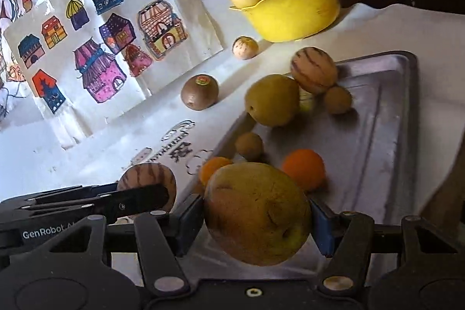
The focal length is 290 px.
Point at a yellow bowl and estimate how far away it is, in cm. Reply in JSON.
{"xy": [299, 15], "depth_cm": 45.0}
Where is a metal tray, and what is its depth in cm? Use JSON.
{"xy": [367, 146], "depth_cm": 23.0}
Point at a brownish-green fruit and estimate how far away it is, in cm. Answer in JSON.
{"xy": [256, 211], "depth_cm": 11.0}
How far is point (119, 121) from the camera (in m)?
0.506
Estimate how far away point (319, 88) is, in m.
0.307
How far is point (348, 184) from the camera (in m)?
0.209
